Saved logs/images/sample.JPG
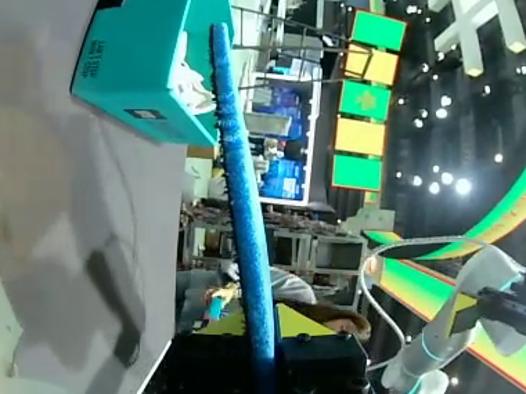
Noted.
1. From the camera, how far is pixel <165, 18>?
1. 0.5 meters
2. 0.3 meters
2.
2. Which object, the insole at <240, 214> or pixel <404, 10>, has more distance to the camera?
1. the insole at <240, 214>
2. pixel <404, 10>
2.
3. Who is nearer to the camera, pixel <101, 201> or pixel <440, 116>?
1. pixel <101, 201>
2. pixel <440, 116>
1.
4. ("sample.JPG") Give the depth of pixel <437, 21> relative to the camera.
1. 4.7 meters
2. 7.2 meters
1.
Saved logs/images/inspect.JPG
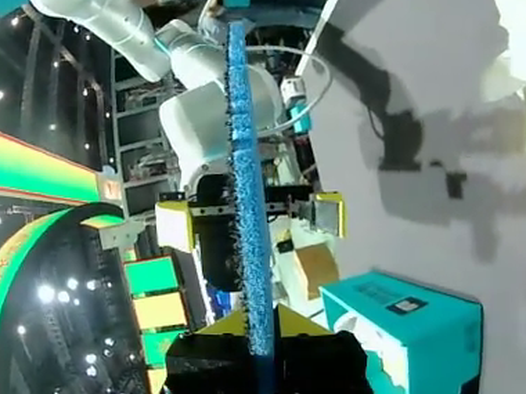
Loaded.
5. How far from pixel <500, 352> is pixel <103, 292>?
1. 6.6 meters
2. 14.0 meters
1.
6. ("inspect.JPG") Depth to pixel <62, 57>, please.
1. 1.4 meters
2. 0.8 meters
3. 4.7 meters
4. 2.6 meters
3.
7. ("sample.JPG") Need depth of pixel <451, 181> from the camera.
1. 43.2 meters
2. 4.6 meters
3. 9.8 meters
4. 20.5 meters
2.
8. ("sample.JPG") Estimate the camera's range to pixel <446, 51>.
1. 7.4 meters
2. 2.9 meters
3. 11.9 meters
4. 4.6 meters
4.
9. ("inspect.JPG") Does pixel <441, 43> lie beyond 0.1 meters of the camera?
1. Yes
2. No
1.
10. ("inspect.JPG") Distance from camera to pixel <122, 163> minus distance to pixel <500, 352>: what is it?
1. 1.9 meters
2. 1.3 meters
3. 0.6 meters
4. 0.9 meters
1.
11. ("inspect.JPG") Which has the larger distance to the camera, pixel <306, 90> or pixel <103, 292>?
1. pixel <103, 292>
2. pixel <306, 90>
1.
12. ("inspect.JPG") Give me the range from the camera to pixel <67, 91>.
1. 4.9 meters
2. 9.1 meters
1.
